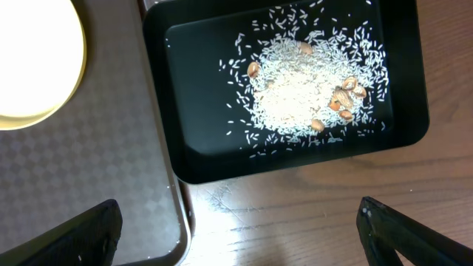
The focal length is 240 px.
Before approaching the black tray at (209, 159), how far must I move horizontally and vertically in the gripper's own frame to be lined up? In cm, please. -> left: 3.1 cm and down: 7.8 cm
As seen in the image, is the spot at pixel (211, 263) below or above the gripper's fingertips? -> below
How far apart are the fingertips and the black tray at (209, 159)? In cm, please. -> 19.5 cm
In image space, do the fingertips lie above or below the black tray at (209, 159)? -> below
